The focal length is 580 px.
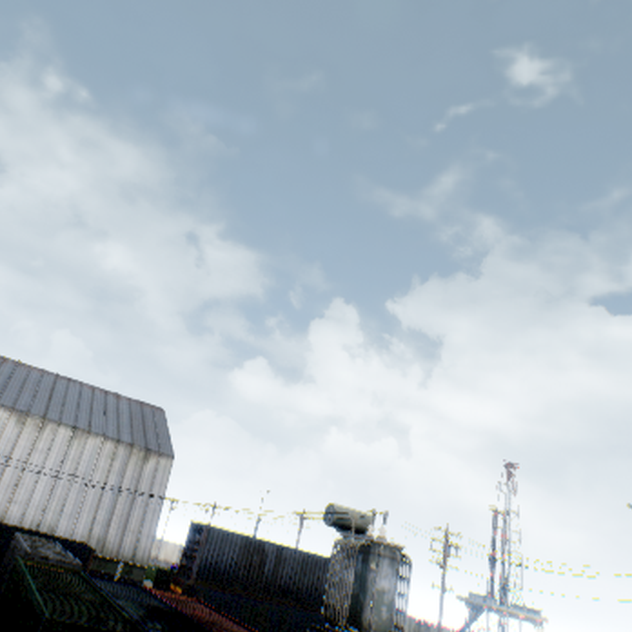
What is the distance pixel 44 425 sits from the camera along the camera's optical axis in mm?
54449

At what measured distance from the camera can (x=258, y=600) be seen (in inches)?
1395

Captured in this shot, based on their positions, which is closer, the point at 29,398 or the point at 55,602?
the point at 55,602

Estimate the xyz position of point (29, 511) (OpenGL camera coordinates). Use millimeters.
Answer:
(-24523, -16137, -51263)

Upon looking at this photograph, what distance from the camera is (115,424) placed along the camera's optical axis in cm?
6073

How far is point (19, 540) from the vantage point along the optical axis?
3339cm

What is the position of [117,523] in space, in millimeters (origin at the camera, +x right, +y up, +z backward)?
(-18051, -18100, -54584)

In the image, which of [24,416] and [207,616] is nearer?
[207,616]

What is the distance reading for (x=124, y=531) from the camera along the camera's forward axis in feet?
179

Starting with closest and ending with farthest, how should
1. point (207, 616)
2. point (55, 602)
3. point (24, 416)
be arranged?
point (55, 602)
point (207, 616)
point (24, 416)

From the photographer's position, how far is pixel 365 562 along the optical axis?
2058 centimetres

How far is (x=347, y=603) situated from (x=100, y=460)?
42140 mm

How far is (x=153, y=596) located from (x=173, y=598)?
1670 millimetres

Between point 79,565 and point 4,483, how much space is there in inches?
1108

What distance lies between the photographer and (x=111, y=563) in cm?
5318

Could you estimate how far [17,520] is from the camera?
50.5 meters

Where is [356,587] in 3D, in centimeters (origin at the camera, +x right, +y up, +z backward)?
(122, -860, -2057)

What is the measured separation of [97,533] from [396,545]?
41.2m

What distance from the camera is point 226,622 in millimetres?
22360

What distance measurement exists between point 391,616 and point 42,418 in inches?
1761

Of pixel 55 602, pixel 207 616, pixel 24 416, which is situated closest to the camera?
pixel 55 602

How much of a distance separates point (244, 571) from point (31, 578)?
57.0 feet
